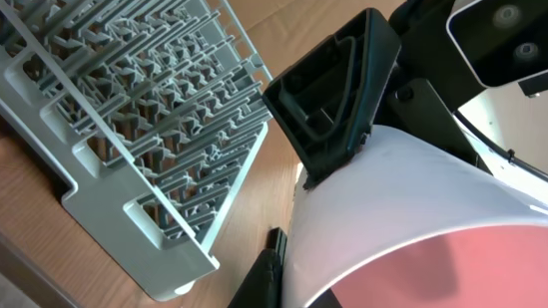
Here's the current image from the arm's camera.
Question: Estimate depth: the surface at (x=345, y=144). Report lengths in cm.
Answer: Depth: 9.8 cm.

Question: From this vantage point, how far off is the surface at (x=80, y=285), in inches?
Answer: 12.3 in, roughly.

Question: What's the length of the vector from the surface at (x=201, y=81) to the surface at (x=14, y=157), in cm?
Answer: Approximately 36.1 cm.

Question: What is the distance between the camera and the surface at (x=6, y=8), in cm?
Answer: The camera is 24.6 cm from the surface at (x=6, y=8).

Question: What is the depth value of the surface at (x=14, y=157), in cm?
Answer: Estimated at 30.5 cm.

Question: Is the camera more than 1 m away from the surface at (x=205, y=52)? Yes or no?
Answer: No.

